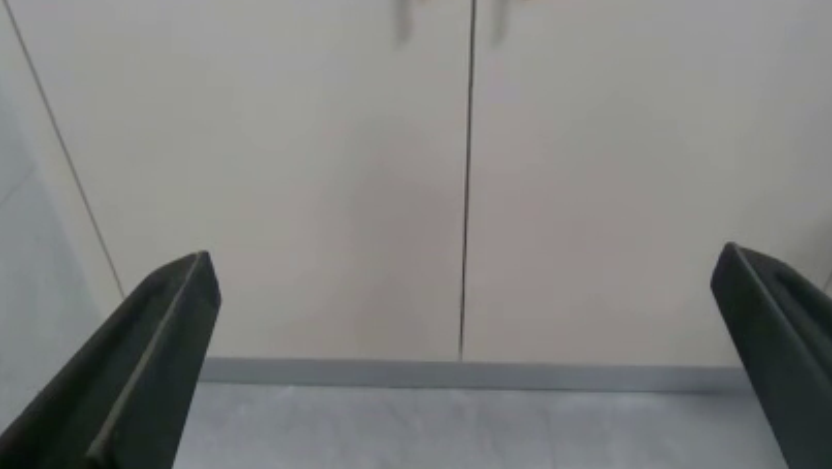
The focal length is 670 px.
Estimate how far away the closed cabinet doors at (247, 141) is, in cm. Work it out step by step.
Actual span ≈ 39.2 cm
Endpoints: (65, 141), (465, 141)
Apparent span = 465 - 65 = 400 px
Distance = focal length · actual span / apparent span = 670 · 39.2 / 400 = 65.7 cm
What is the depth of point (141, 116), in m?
0.63
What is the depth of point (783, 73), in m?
0.58
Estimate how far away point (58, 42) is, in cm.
58.3
